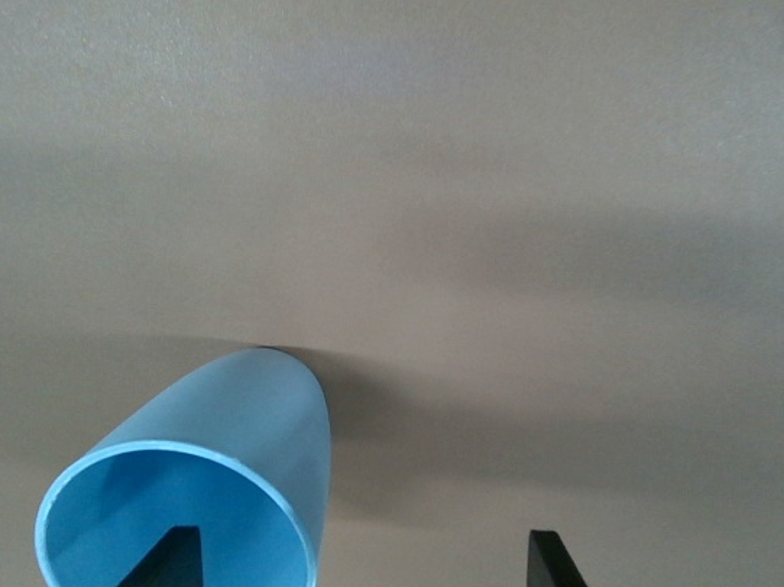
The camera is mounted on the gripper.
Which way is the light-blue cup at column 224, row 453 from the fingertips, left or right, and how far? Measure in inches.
Left: 1.4 inches
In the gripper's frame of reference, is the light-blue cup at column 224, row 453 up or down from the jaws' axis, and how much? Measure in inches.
Up: 1.3 inches
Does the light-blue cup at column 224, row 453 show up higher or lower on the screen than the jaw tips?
Higher
